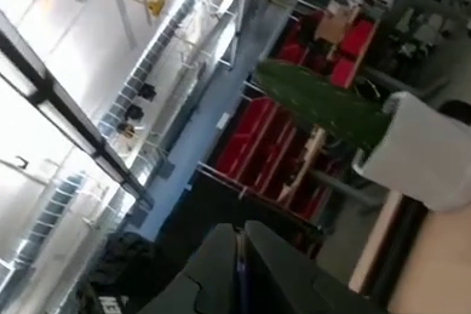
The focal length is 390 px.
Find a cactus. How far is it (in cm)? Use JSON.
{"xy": [329, 107], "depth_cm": 55.3}
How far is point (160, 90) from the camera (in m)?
4.42
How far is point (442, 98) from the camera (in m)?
3.06
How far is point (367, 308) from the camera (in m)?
0.06
